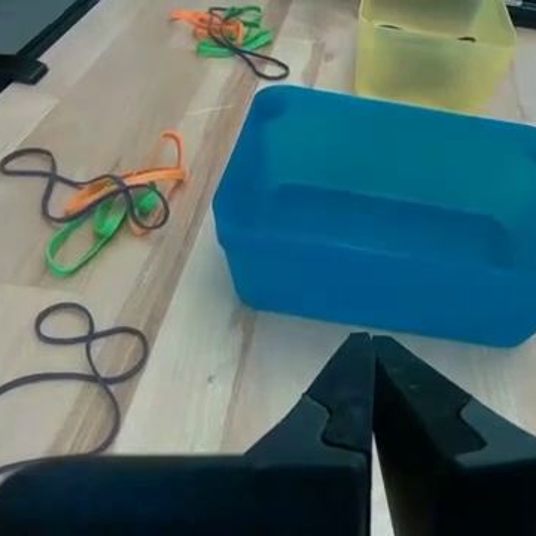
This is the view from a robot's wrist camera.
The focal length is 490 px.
Q: Which way should the camera turn, right or left, for the blue plastic basket at (404, 222) to leave the frame before whatever is at the centre of the current view does?
A: left
Q: To keep the yellow basket at (436, 43) in view, which half of the photo should you cover, the left or right?
A: left
Q: If this image were split down the middle into two tiles, which tile would hold the part of the blue plastic basket at (404, 222), left or right?
A: right
